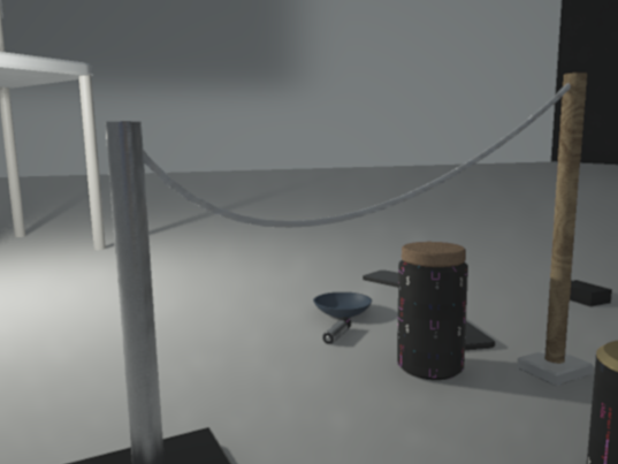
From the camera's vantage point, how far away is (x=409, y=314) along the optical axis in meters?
0.583

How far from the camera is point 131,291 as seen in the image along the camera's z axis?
362 mm

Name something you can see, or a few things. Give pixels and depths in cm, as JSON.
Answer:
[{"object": "block", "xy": [589, 294], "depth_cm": 83.4}, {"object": "bowl", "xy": [342, 302], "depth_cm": 84.6}, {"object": "jar", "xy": [432, 310], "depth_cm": 56.8}]

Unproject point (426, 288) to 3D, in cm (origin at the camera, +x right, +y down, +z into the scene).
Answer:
(12.6, 6.1, 56.5)

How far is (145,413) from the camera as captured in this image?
14.90 inches

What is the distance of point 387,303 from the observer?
0.865 meters

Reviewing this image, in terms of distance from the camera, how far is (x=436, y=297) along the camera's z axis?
564 millimetres

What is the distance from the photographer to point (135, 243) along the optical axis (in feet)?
1.173

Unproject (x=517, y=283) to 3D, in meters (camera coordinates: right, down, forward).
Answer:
(0.382, 0.096, 0.973)

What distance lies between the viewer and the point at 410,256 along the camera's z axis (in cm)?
57.6

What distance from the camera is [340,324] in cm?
71.8
